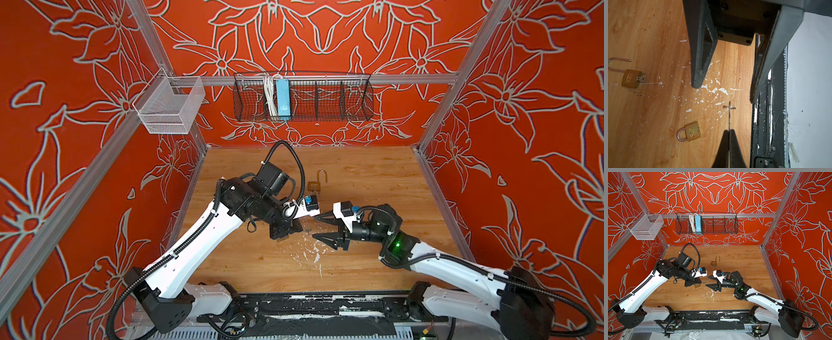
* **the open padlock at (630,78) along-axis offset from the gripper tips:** 24cm.
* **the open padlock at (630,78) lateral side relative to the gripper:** Left.
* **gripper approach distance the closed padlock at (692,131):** 15cm.
